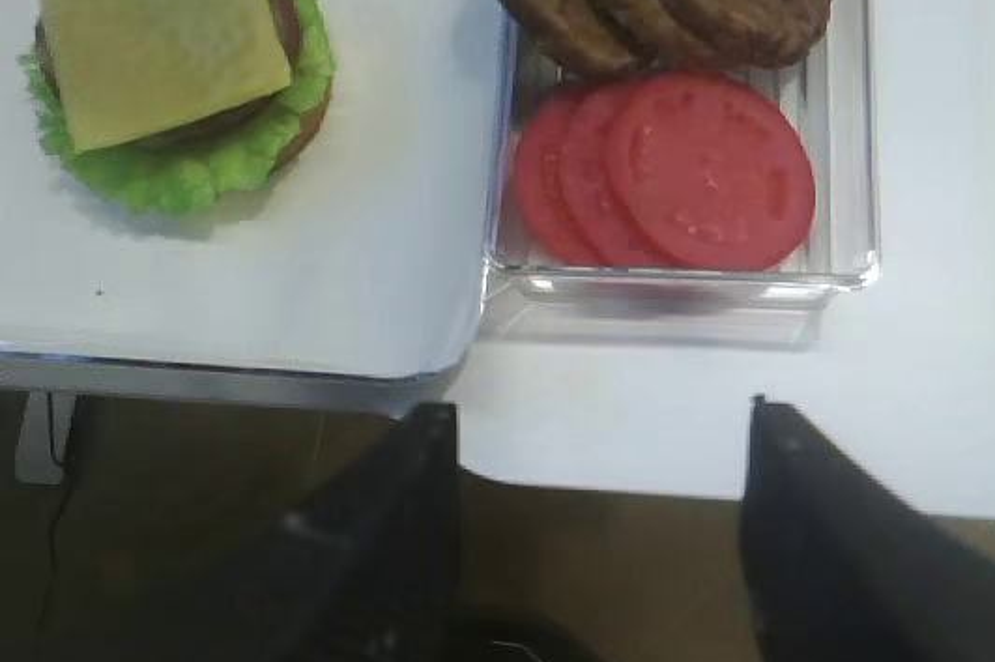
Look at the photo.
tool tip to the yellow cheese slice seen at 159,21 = 0.300m
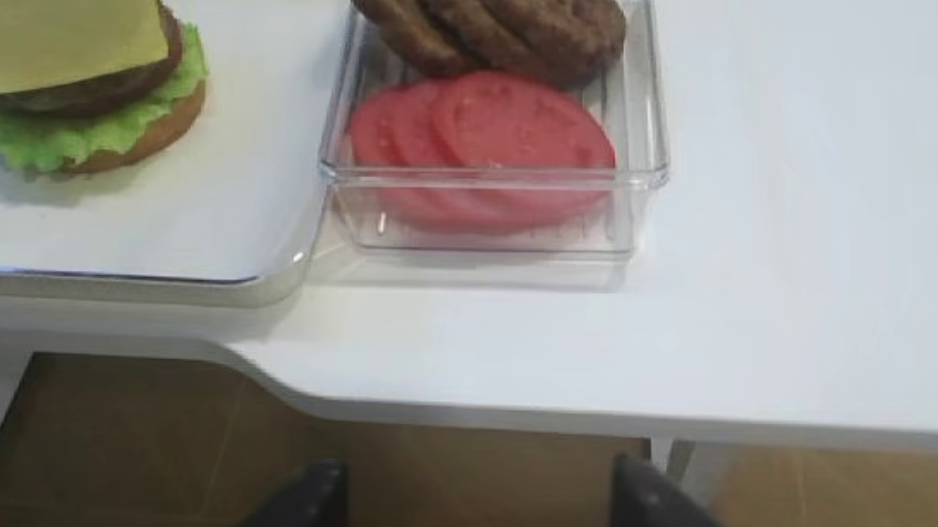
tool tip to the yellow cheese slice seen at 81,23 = 0.351m
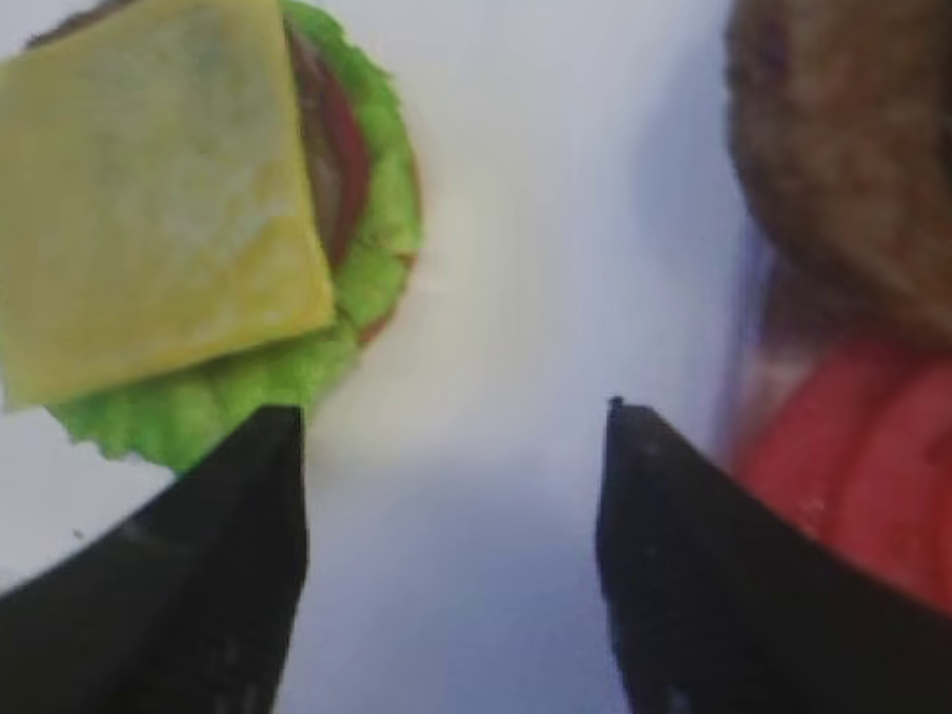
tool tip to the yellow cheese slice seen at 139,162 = 0.118m
